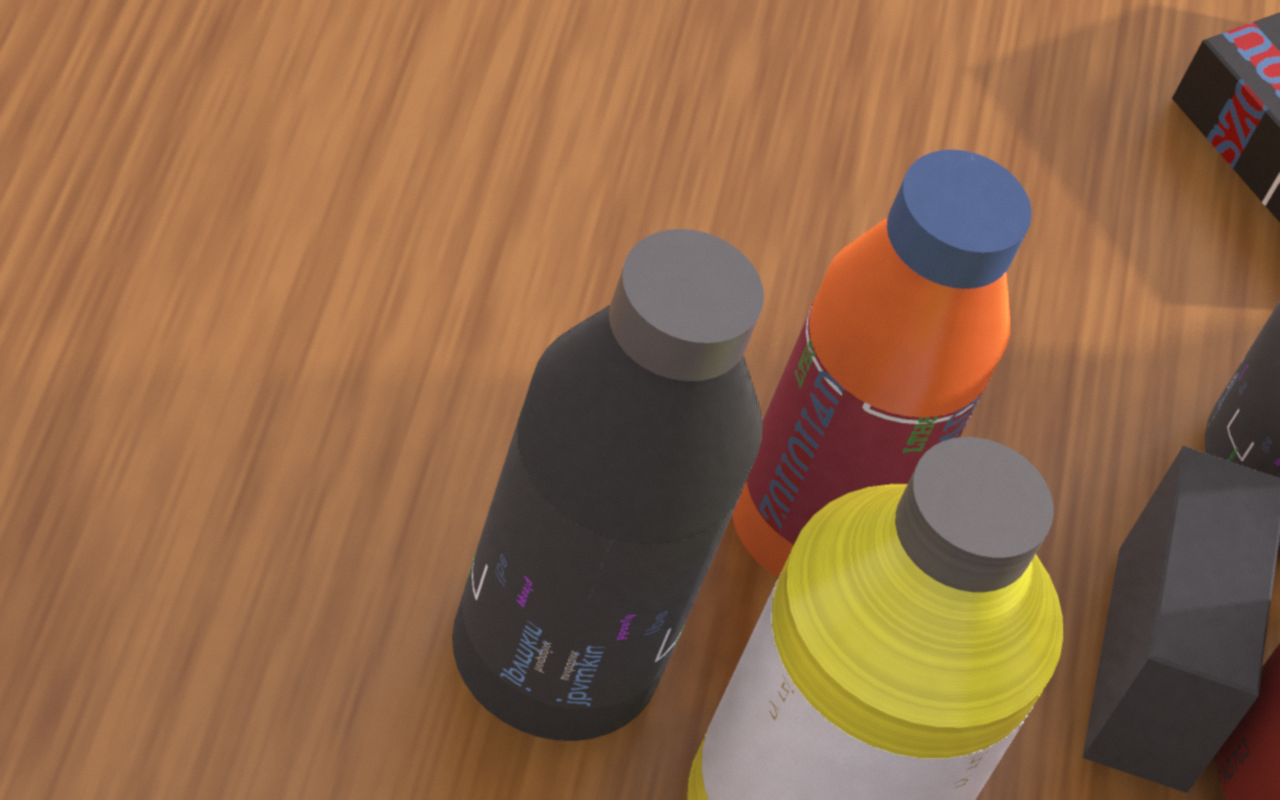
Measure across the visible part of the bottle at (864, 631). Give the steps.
Real span ≈ 6.1 cm
Edge pixels: (773, 588), (1031, 709)
Span in pixels = √((1031 - 773)² + (709 - 588)²) = 285 px
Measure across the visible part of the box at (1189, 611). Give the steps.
Real span ≈ 8.2 cm
Edge pixels: (1160, 783), (1217, 457)
Span in pixels = √((1217 - 1160)² + (783 - 457)²) = 331 px
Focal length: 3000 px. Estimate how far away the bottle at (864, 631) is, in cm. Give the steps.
Depth = focal length × real span / span in pixels = 3000 × 6.1 / 285 = 64.2 cm
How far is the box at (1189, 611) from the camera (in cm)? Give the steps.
Depth = focal length × real span / span in pixels = 3000 × 8.2 / 331 = 74.3 cm
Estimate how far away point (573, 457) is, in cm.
63.6
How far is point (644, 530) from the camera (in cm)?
64.4
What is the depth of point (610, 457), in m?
0.632
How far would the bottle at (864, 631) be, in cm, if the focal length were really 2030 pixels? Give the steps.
Depth = focal length × real span / span in pixels = 2030 × 6.1 / 285 = 43.4 cm
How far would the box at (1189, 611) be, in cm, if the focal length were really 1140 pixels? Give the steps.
Depth = focal length × real span / span in pixels = 1140 × 8.2 / 331 = 28.2 cm
